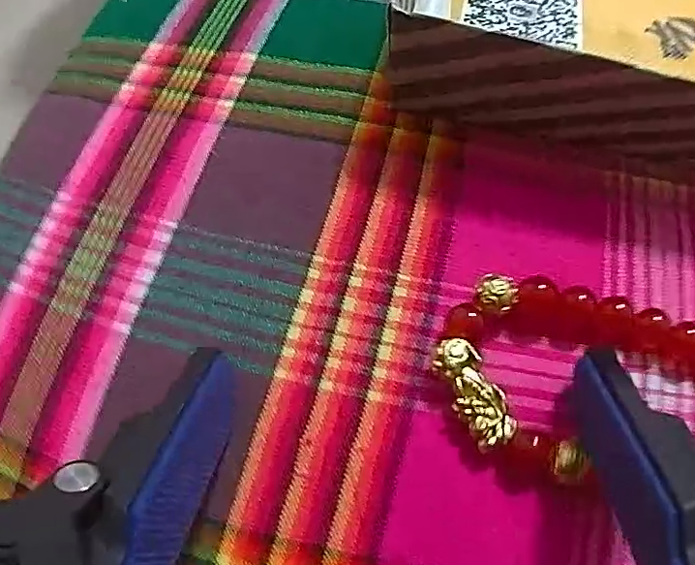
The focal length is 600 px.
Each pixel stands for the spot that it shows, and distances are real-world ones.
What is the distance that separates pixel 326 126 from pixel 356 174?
19 millimetres

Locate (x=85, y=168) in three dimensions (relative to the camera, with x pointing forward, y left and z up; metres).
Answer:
(0.158, 0.076, 0.030)

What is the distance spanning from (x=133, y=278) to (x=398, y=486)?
8.0 centimetres

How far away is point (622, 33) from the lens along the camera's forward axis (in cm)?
16.4

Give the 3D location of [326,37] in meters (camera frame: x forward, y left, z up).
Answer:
(0.174, 0.007, 0.076)

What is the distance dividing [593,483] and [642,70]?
0.092m

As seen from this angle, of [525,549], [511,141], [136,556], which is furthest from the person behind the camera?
[511,141]

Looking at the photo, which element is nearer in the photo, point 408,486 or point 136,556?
point 136,556

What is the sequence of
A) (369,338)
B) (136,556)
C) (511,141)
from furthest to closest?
(511,141) > (369,338) > (136,556)

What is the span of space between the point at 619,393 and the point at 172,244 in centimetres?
10.8

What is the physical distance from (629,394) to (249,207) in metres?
0.099

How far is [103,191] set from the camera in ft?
0.504

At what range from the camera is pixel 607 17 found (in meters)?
0.168

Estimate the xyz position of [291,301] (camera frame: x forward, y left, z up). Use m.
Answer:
(0.137, 0.013, -0.005)

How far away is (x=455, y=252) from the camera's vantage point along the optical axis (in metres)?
0.140

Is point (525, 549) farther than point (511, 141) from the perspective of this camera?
No

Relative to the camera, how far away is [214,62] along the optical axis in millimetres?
173

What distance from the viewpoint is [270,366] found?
0.131 m

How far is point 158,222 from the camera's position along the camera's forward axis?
14.8 cm

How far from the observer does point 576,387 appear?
0.113 m

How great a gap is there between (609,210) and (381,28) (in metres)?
0.091

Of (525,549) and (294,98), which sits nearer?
(525,549)

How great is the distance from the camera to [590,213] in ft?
0.465
